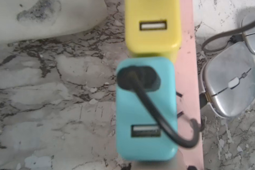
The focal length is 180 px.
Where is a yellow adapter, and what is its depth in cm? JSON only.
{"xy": [153, 8], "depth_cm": 7.9}
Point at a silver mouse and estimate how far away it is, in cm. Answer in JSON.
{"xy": [233, 69], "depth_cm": 18.1}
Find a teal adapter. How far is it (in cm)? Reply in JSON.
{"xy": [130, 111], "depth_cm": 7.2}
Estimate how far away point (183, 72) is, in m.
0.120
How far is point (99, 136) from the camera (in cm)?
13.8
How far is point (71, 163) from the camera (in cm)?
12.5
